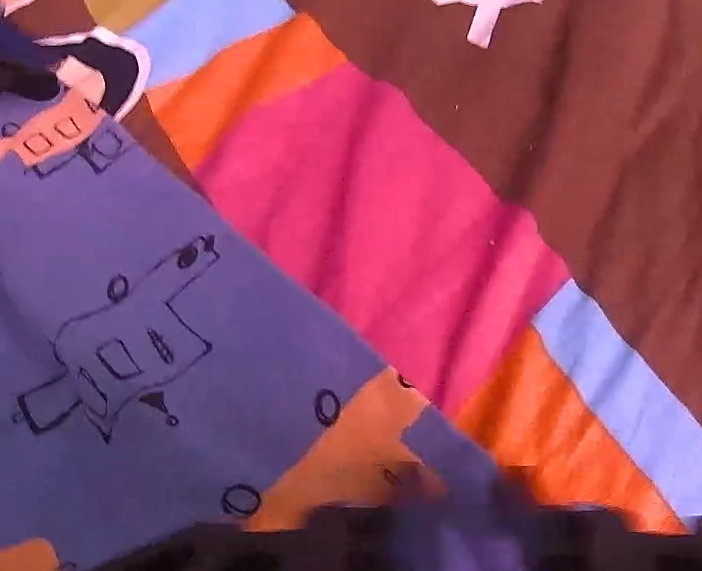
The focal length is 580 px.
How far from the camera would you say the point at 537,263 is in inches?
7.48

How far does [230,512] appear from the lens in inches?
6.16

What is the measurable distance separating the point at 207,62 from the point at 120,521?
0.20m

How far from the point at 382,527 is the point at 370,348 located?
9.1 centimetres

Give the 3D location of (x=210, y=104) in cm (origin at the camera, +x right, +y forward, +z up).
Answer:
(-6.5, 24.9, 8.0)

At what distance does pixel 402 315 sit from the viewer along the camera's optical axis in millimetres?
185

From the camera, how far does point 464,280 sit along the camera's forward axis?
19.0cm

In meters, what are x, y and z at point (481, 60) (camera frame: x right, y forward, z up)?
(0.055, 0.250, 0.103)

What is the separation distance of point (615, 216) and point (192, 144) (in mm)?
171

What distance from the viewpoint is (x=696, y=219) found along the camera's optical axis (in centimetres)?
19.8

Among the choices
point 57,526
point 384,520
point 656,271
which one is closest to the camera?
point 384,520

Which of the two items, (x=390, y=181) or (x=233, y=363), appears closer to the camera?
(x=233, y=363)

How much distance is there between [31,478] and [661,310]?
0.706 feet

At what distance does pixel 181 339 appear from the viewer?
185 mm

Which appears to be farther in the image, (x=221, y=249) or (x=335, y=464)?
(x=221, y=249)

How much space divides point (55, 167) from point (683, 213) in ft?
0.85

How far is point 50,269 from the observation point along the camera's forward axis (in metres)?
0.20

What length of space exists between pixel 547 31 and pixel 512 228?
12.9cm

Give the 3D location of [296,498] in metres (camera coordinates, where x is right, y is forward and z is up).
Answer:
(-0.017, 0.158, -0.059)

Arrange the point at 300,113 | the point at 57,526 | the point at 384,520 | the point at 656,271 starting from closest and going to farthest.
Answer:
the point at 384,520 → the point at 57,526 → the point at 656,271 → the point at 300,113

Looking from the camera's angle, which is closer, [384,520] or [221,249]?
[384,520]

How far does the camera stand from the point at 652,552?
0.07m

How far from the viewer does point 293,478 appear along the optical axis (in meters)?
0.16
